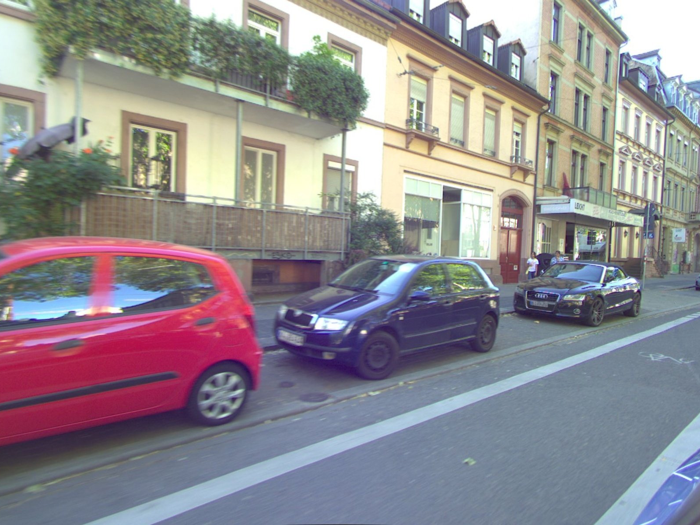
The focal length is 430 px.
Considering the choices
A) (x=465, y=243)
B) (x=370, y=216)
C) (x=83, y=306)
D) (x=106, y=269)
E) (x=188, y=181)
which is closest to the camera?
(x=83, y=306)

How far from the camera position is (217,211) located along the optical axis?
8.77 meters

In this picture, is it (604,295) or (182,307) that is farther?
(604,295)

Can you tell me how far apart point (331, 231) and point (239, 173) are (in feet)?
8.73

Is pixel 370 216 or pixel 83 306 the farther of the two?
pixel 370 216

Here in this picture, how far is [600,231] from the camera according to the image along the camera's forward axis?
28079 millimetres

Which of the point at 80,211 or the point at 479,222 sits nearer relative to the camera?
the point at 80,211

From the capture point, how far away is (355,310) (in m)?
5.14

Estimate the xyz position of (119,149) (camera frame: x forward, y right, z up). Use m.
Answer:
(8.82, -4.77, 2.24)

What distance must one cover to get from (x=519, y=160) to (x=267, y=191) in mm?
13098

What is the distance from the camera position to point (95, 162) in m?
6.52

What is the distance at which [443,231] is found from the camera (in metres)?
17.8

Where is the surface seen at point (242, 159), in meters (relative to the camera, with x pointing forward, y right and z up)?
(10.69, -2.67, 2.47)

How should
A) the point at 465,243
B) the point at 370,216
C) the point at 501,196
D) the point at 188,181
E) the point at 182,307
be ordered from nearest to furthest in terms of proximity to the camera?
the point at 182,307
the point at 188,181
the point at 370,216
the point at 465,243
the point at 501,196

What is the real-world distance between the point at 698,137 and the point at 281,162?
44.5m

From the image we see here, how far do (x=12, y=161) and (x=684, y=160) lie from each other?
1830 inches

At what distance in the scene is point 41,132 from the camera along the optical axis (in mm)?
6958

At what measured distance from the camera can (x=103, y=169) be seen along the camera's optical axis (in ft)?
23.4

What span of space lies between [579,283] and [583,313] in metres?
0.73

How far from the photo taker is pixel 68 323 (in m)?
2.98

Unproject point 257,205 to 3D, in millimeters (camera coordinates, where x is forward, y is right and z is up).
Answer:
(11182, -2415, 1419)

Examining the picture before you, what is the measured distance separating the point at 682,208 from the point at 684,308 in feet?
100

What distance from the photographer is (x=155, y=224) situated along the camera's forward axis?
7.93 metres
